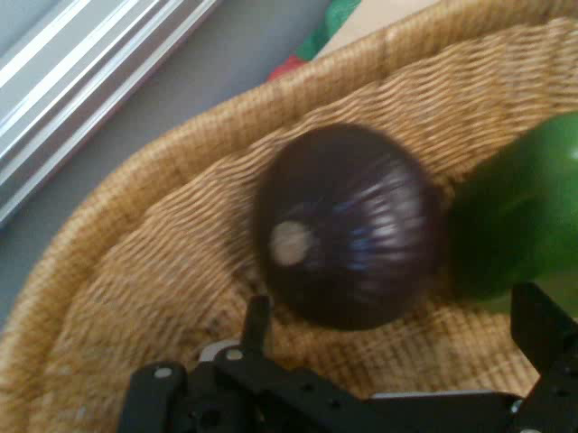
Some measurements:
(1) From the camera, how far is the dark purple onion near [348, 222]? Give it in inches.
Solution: 7.2 inches.
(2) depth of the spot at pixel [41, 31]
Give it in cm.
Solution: The depth is 40.2 centimeters.
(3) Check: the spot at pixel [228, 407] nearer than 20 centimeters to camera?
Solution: yes
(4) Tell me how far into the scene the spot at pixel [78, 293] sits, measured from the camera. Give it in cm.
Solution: Somewhere near 20.9 centimeters.
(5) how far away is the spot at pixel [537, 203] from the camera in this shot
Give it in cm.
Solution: Somewhere near 18.9 centimeters.
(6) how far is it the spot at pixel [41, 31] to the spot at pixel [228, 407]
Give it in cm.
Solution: 37.6 centimeters or so.
